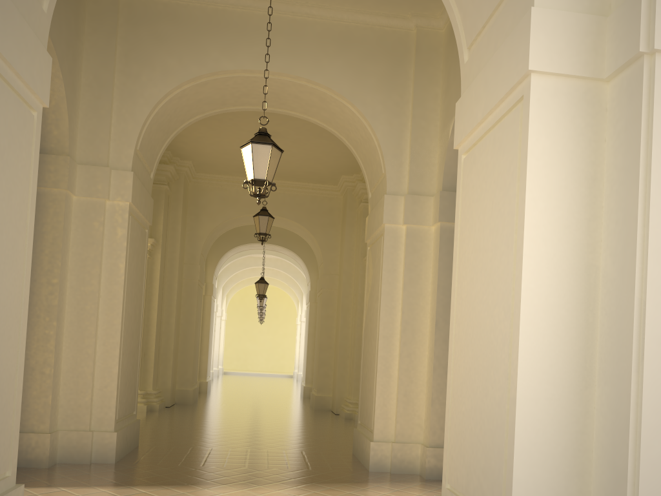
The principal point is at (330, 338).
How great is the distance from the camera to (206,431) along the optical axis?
36.5 feet

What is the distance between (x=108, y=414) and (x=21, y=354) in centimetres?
328

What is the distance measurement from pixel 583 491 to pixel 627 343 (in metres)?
1.03

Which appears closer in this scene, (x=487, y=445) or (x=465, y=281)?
(x=487, y=445)

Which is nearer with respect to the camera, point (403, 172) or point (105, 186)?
point (105, 186)

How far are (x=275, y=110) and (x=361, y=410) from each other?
5152mm

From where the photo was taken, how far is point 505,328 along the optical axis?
3.93 m

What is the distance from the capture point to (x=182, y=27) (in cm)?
794

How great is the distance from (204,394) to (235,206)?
7.04m

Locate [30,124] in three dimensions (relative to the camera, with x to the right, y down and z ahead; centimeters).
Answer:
(-239, -170, 451)

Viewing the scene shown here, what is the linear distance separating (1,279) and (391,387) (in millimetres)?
5326

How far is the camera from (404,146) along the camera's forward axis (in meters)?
8.29

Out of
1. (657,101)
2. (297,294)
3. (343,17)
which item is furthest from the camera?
(297,294)

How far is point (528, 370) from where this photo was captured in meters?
3.71

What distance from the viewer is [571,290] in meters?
3.76

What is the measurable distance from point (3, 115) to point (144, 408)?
10397mm

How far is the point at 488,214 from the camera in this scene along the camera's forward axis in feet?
14.2

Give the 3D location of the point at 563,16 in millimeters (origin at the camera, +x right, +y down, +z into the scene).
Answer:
(1546, -2137, 3756)

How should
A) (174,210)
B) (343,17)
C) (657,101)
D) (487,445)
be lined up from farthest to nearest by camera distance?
(174,210) → (343,17) → (487,445) → (657,101)

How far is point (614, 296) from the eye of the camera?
11.9 ft

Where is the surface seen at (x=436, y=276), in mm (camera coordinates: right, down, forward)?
(1487, -875, 7963)

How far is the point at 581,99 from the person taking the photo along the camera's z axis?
3799 mm

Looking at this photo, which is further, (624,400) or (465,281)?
(465,281)
